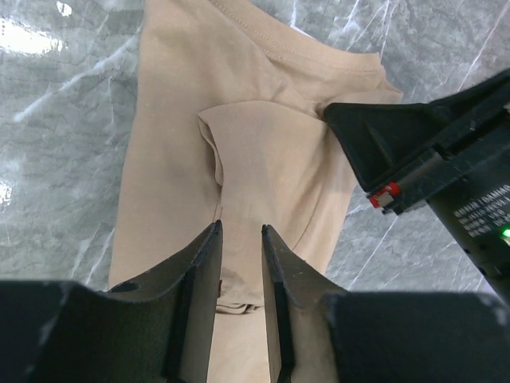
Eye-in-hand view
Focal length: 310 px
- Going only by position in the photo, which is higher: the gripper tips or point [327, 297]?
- The gripper tips are higher in the photo.
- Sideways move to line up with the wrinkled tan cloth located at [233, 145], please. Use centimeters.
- 1.0 centimetres left to line up with the wrinkled tan cloth.
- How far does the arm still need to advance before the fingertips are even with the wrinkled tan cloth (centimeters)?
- Estimated 9.0 centimetres.
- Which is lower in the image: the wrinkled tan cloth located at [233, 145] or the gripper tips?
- The gripper tips are lower in the image.
